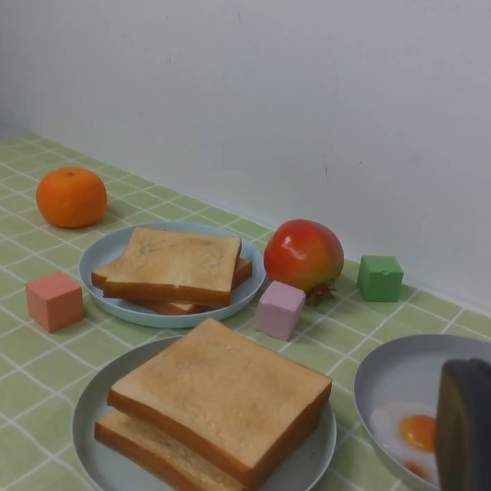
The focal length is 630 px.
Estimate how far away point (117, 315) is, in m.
0.572
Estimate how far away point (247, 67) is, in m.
0.704
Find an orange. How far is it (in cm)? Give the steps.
Position in the image: (70, 192)
Endpoints: (35, 197), (107, 197)
Span in pixels = 107 − 35 = 72 px
Physical span ≈ 7.8 cm
Distance from the camera = focal length × physical span ÷ span in pixels = 630 × 7.8 ÷ 72 = 68.2 cm
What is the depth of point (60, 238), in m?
0.705
